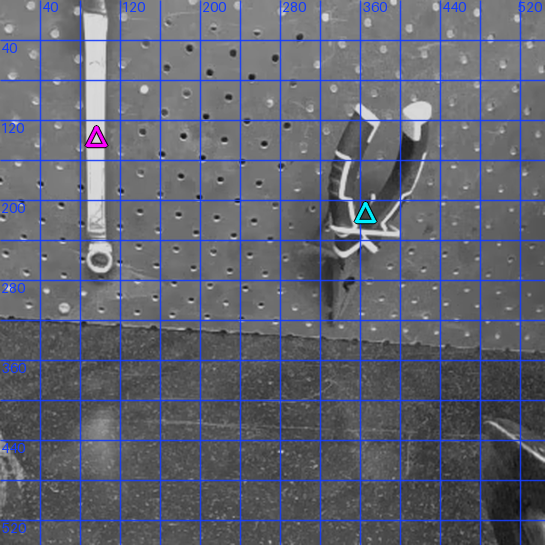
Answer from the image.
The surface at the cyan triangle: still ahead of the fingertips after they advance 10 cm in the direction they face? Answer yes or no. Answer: yes
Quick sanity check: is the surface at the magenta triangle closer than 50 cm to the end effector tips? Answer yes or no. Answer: yes
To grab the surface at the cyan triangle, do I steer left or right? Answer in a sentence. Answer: The side of the gripper that the surface at the cyan triangle is on is the right.
